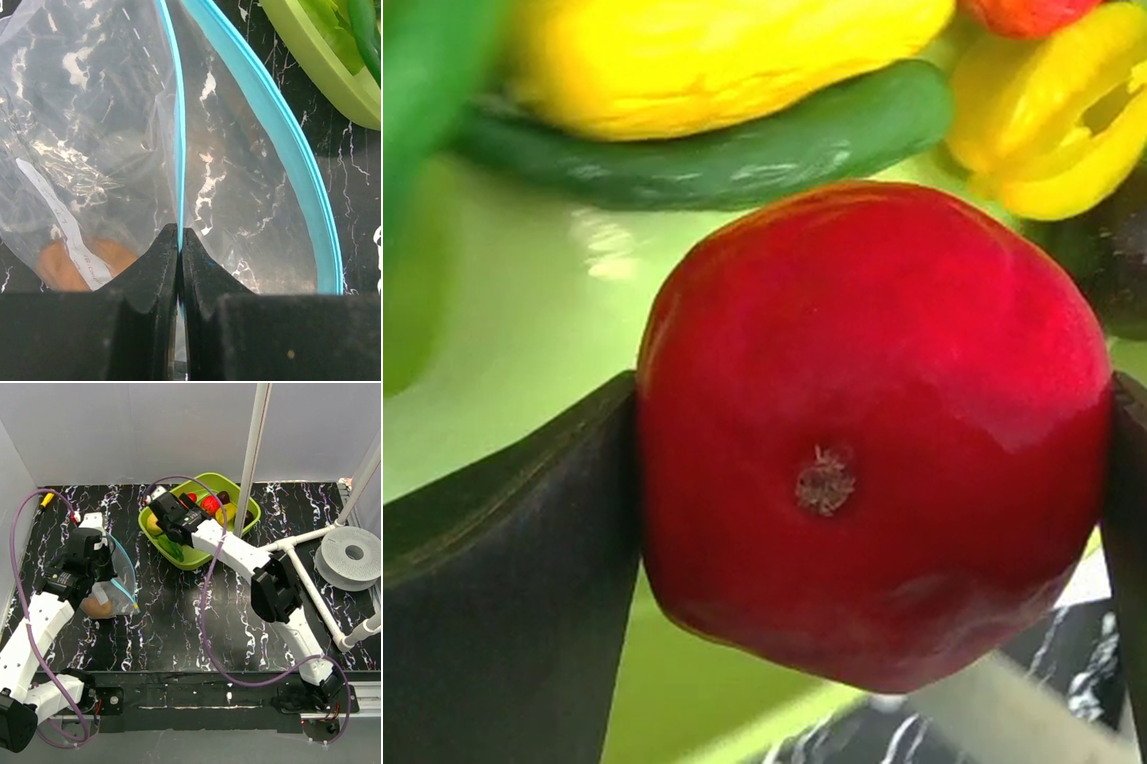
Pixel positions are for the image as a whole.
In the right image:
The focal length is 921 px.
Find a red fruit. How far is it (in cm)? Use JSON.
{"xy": [877, 367], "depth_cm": 10.9}
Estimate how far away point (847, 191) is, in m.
0.128
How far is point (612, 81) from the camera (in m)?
0.199
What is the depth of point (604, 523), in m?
0.117
